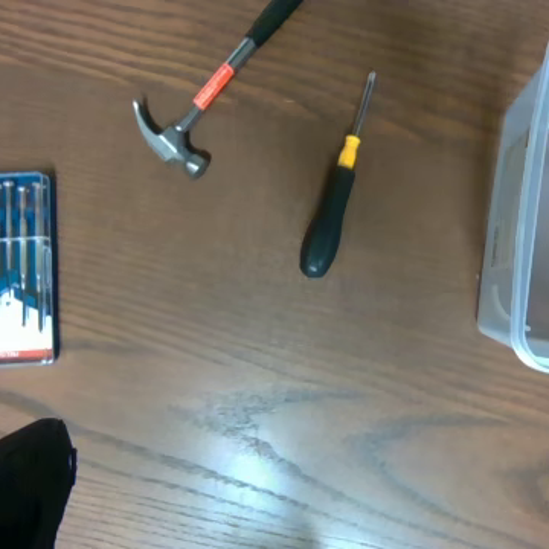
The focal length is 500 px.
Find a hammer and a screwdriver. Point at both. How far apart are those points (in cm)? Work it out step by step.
Hammer: at (166, 139), depth ≈ 34.3 cm
Screwdriver: at (319, 250), depth ≈ 33.2 cm
Offset across the image ≈ 13.1 cm
Depth offset = 34.3 - 33.2 = 1.1 cm
Straight-line distance = √(offset across the image² + depth offset²) = √(13.1² + 1.1²) = 13.1 cm
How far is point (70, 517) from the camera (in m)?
0.335
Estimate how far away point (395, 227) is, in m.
0.344
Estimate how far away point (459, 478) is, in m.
0.335
